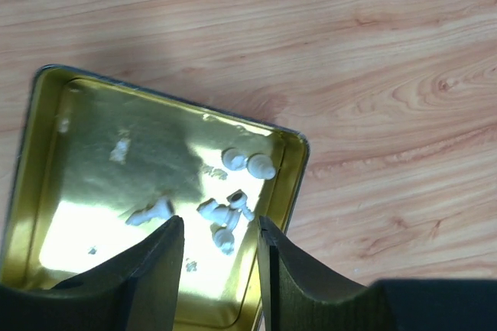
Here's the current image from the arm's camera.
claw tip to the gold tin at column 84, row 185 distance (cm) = 14.0
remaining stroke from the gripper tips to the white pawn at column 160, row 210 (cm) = 6.1
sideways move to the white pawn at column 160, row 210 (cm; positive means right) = -4.8
